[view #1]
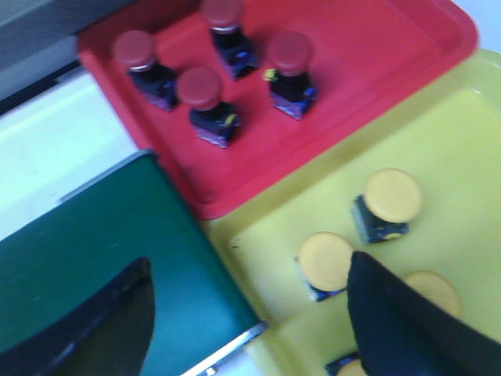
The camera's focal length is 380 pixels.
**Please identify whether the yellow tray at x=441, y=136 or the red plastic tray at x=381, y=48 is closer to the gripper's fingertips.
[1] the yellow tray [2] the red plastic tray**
[1] the yellow tray

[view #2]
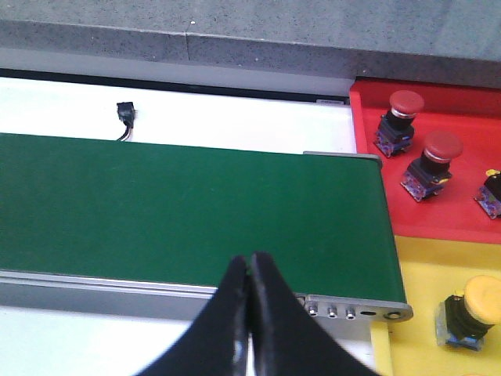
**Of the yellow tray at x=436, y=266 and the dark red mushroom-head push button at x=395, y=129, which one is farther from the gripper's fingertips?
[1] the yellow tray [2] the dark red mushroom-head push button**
[2] the dark red mushroom-head push button

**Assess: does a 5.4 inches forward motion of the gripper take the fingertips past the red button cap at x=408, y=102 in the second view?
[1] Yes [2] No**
[2] No

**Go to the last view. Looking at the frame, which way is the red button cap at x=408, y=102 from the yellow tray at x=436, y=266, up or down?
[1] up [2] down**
[1] up

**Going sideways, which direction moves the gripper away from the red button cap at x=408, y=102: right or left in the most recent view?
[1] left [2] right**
[1] left

